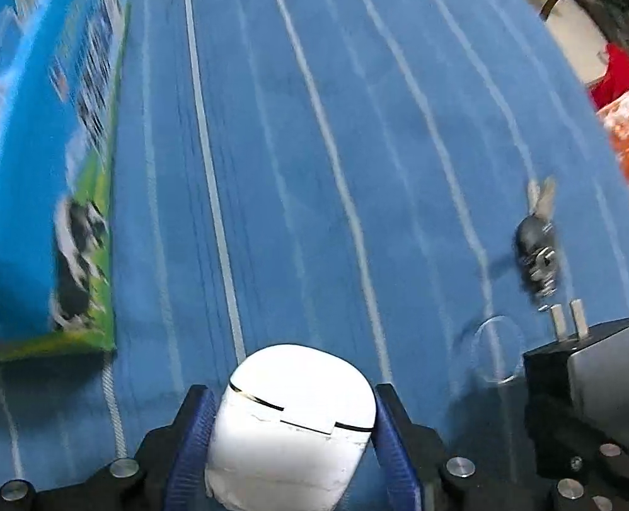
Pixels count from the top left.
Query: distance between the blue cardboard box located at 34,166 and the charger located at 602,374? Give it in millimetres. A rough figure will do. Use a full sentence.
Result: The charger located at 602,374 lies at a distance from the blue cardboard box located at 34,166 of about 210 mm.
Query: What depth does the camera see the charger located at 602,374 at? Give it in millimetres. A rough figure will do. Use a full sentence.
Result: The charger located at 602,374 appears at a camera distance of 112 mm.
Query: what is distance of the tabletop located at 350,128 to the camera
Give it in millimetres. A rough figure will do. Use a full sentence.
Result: The range from the camera to the tabletop located at 350,128 is 218 mm.
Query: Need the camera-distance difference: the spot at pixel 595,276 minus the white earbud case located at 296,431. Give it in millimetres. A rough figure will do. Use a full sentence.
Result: From the viewpoint, the spot at pixel 595,276 is farther than the white earbud case located at 296,431 by approximately 120 mm.
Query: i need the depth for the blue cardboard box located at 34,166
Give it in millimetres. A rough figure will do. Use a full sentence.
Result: The range from the camera to the blue cardboard box located at 34,166 is 96 mm.
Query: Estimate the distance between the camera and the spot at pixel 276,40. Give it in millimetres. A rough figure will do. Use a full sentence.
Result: From where the picture was taken, the spot at pixel 276,40 is about 233 mm away.
